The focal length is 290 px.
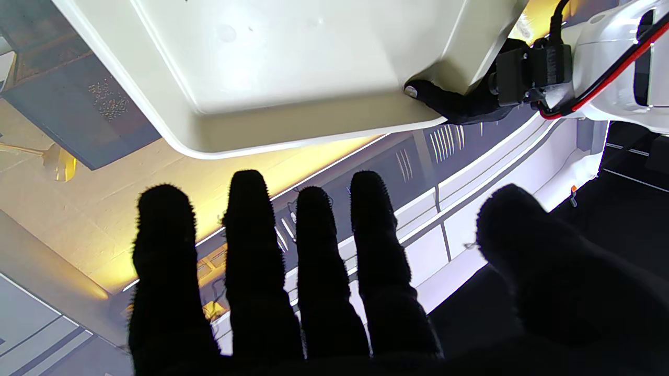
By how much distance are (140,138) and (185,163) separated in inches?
2.97

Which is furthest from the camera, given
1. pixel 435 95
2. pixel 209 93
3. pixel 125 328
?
pixel 125 328

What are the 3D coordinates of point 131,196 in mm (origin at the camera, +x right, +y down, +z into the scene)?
(-331, 14, 473)

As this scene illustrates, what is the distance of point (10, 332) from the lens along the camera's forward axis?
0.462 metres

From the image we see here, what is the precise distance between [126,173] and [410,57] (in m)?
0.458

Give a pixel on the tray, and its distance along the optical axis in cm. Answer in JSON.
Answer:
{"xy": [293, 62], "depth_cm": 28.5}

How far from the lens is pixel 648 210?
8.031 ft

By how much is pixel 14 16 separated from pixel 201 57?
31.7 cm

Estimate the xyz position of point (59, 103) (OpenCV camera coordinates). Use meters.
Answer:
(-0.381, -0.118, 0.396)

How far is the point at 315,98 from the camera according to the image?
12.87 inches

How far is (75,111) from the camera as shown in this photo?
1.332 feet

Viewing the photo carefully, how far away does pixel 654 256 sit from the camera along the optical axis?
211.9 cm

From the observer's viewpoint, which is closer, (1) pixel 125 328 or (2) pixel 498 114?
(2) pixel 498 114

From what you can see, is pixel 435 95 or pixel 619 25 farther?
pixel 435 95

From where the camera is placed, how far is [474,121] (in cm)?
31.7

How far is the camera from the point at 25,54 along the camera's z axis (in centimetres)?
36.7

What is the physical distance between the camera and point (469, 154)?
78.7cm

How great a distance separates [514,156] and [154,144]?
96.1 centimetres
